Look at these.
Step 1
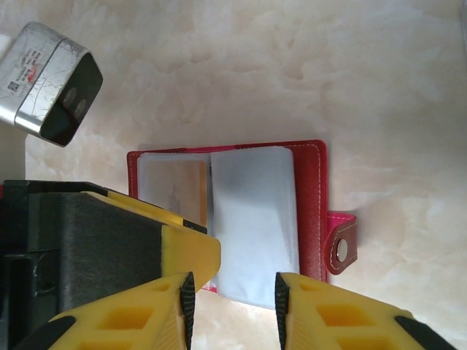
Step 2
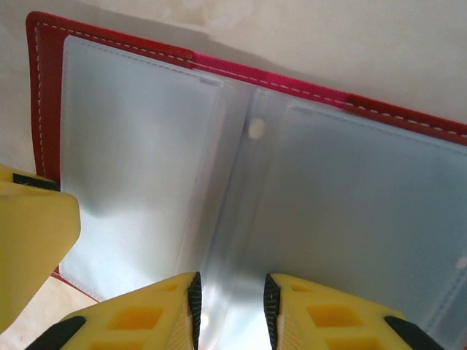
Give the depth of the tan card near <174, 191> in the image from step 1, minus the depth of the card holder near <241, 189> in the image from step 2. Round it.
0.13m
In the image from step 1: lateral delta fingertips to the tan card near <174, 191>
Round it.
Left by 0.04m
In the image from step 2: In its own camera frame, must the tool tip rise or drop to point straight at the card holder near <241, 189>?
Up
